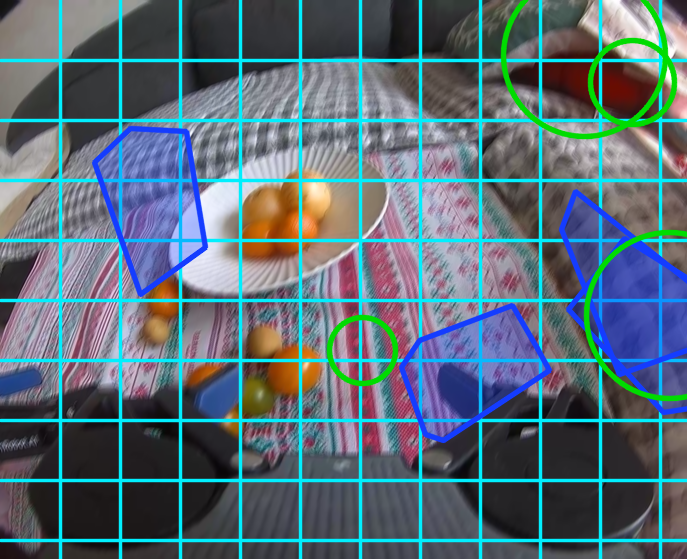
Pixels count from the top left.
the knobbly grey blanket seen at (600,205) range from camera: 0.196 m
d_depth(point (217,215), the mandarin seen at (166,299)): 0.064 m
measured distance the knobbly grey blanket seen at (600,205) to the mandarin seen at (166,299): 0.387 m
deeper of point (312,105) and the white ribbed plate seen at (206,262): Point (312,105)
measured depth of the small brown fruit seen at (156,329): 0.242 m
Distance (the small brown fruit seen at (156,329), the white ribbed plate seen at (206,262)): 0.075 m
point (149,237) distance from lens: 0.352 m
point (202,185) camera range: 0.405 m
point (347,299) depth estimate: 0.238 m
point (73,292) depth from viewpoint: 0.329 m
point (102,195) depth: 0.405 m
